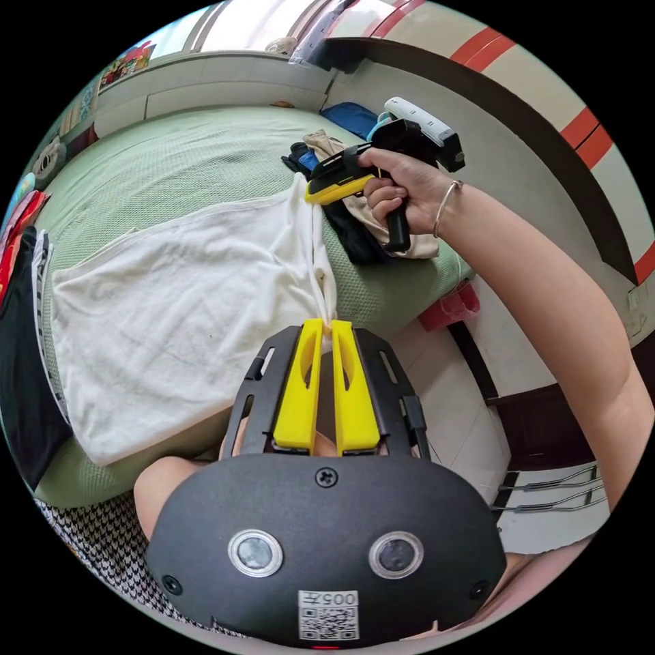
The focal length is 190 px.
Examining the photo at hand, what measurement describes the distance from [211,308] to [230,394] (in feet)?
0.421

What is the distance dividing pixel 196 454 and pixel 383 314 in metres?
0.444

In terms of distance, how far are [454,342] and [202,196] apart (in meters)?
1.751

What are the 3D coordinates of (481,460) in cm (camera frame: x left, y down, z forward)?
(-130.4, 110.6, 112.5)

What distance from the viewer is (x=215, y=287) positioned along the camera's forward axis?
0.867 ft

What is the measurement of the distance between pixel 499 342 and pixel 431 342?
54.3 cm

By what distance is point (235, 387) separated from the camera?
0.247 m

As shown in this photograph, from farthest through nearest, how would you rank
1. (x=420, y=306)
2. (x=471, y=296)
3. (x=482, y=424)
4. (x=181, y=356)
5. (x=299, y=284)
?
(x=482, y=424) → (x=471, y=296) → (x=420, y=306) → (x=299, y=284) → (x=181, y=356)

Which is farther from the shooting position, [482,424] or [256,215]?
[482,424]

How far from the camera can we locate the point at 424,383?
1143 mm

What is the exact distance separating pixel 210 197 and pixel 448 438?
5.558 ft

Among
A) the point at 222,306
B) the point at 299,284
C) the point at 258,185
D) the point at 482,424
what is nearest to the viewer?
the point at 222,306

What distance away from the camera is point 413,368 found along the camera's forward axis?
1147mm

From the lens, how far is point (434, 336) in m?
1.317

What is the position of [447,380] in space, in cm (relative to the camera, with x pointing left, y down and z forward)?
(-85.2, 35.0, 123.2)

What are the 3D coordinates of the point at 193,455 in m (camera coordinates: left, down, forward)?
(0.224, 0.199, 0.224)

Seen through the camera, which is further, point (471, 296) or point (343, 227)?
point (471, 296)

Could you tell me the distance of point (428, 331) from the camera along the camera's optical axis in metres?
1.296

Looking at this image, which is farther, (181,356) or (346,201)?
(346,201)

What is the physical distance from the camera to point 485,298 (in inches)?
41.21

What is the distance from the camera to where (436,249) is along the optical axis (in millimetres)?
471

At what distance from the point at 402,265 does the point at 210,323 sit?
0.440m

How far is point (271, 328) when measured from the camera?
28.1 cm
